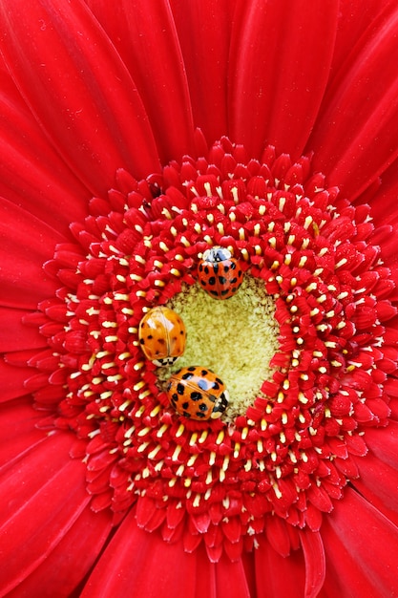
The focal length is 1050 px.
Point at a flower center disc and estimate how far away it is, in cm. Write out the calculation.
Pixel: (230, 339)
Edge pixels: (198, 286), (245, 412)
Span in pixels = √((245 − 198)² + (412 − 286)²) = 134 px
Real span ≈ 1.5 cm
Depth = focal length × real span ÷ span in pixels = 1050 × 1.5 ÷ 134 = 11.8 cm
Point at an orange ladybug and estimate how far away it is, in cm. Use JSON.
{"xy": [198, 393], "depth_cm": 10.9}
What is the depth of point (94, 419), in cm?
11.6
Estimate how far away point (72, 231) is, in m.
0.116
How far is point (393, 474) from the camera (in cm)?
11.1
